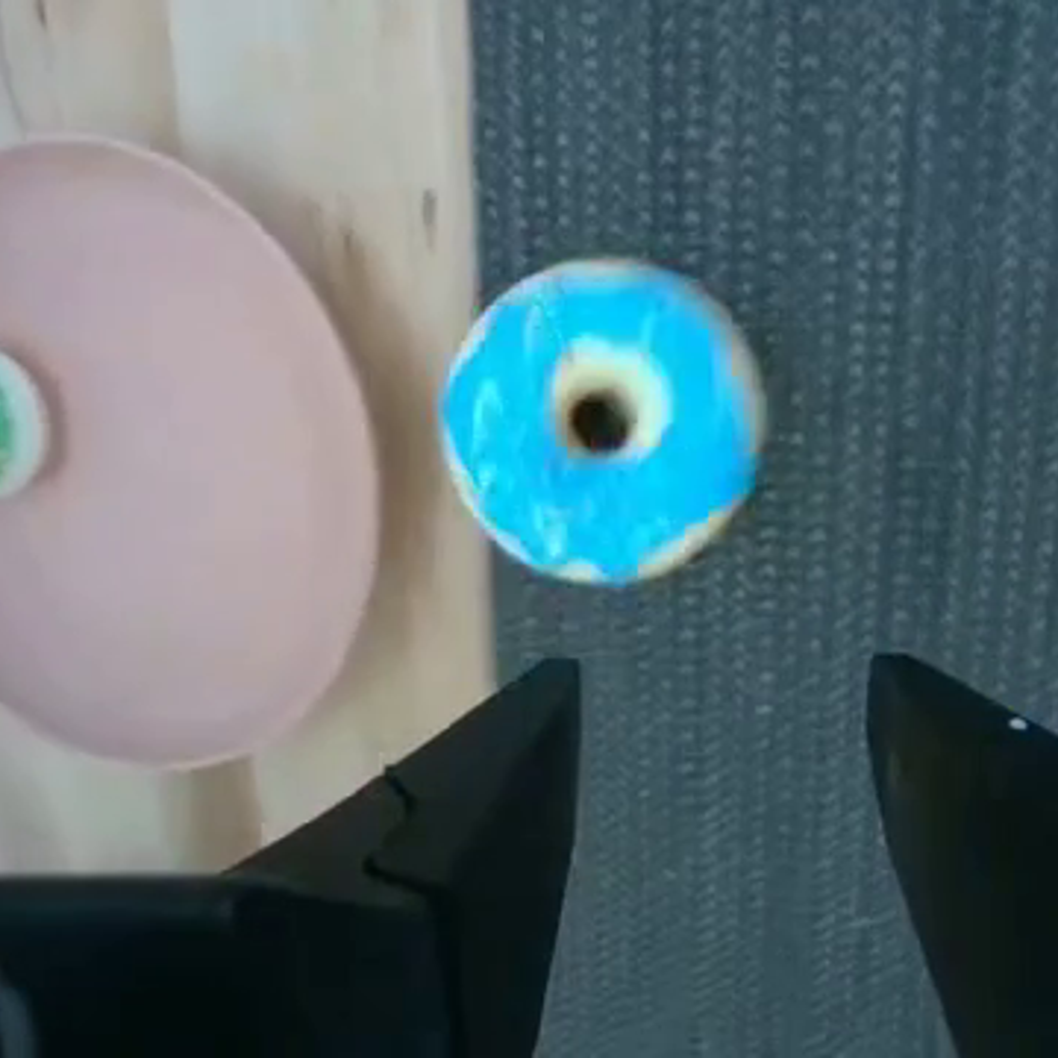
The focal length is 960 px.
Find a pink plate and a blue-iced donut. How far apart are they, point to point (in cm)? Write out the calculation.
Pink plate: pixel (139, 592), depth ≈ 31.6 cm
Blue-iced donut: pixel (601, 398), depth ≈ 23.4 cm
Offset in the image plane ≈ 16.6 cm
Depth offset = 31.6 - 23.4 = 8.2 cm
Distance = √(offset in the image plane² + depth offset²) = √(16.6² + 8.2²) = 18.5 cm
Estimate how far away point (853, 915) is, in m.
0.282
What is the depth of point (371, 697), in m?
0.309
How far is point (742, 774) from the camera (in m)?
0.281
